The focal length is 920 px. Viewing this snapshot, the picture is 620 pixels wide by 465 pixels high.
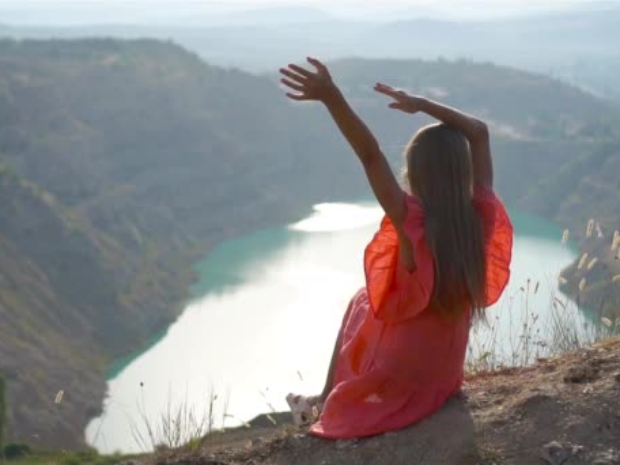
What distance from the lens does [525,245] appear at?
48.1 metres

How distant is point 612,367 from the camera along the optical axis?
3.33 meters

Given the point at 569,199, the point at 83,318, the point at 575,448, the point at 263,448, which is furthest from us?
the point at 569,199

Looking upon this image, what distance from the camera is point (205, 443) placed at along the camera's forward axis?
3.66m

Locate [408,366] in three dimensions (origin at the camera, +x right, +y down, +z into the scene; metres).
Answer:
(0.33, 0.45, 3.11)

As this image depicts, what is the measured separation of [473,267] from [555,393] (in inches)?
22.9

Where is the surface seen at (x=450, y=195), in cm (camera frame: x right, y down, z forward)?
(43, -11, 282)

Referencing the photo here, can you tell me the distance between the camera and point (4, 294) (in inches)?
1615

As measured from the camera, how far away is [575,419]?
9.75 feet

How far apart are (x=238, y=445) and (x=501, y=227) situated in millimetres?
1282

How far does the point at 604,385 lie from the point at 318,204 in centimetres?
6522

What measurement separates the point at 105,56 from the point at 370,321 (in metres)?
79.5

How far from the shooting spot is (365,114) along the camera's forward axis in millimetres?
71437

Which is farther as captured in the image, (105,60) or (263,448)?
(105,60)

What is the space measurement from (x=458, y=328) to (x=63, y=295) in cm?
4334

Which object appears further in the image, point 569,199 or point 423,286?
point 569,199

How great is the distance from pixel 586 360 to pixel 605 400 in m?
0.44

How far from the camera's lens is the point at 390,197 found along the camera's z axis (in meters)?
2.75

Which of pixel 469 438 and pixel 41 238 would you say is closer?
pixel 469 438

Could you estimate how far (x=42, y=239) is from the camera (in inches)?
1879

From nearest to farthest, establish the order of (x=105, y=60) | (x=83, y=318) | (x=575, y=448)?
(x=575, y=448)
(x=83, y=318)
(x=105, y=60)

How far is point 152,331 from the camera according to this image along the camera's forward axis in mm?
42594

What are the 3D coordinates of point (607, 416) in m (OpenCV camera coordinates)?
(0.96, 0.59, 2.96)
